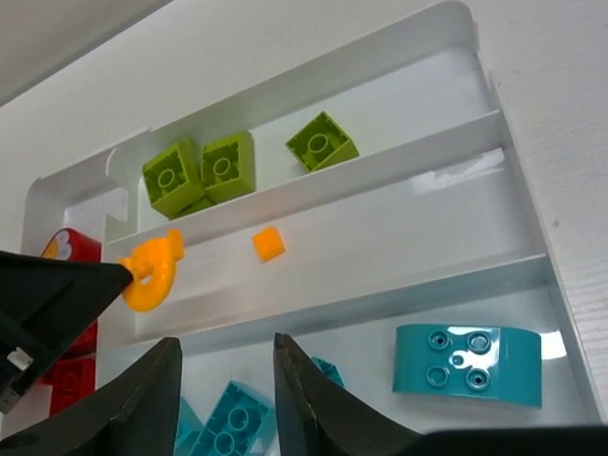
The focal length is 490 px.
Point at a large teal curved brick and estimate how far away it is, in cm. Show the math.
Position in the image: (466, 361)
Edge pixels: (466, 396), (473, 326)
Size in pixels = √((473 − 466)² + (396 − 326)²) = 70 px
Physical size ≈ 3.0 cm
Distance from the camera = focal length × physical size ÷ size in pixels = 490 × 3.0 ÷ 70 = 21.0 cm
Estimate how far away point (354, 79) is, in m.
0.323
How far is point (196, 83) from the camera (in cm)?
41.2
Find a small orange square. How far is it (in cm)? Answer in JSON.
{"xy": [268, 242], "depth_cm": 31.3}
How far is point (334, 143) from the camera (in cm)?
30.7
